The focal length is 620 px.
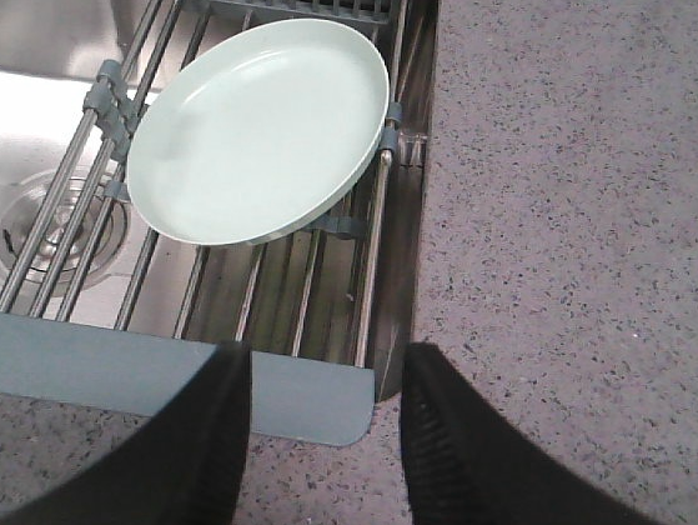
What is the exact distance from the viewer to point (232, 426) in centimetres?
11.3

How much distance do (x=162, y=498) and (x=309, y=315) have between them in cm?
30.7

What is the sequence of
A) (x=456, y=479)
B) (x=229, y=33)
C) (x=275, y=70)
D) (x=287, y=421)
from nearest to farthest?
(x=456, y=479) → (x=287, y=421) → (x=275, y=70) → (x=229, y=33)

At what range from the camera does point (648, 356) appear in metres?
0.300

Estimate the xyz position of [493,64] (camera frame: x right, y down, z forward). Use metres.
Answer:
(0.093, -0.127, 0.388)

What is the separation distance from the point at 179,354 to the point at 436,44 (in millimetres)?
256

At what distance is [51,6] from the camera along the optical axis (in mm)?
517

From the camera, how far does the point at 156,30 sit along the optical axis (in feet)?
1.502

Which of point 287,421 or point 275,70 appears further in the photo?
point 275,70

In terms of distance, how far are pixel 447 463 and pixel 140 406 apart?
207 millimetres

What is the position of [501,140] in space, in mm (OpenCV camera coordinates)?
(90, -72, 359)

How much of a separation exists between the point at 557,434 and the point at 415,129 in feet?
0.627

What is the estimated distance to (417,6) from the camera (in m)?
0.453

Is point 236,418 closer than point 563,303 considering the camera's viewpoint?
Yes

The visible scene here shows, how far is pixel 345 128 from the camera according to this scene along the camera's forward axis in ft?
1.263

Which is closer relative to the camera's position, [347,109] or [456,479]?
[456,479]

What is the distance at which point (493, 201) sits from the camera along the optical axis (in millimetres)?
338

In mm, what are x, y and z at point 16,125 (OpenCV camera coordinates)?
(-308, -127, 554)

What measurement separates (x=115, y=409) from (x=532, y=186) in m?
0.244

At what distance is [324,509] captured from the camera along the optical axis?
26.5 centimetres

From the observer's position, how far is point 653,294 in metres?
0.315

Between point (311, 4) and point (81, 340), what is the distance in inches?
13.65

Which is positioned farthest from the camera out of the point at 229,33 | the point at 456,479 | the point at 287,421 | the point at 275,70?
the point at 229,33
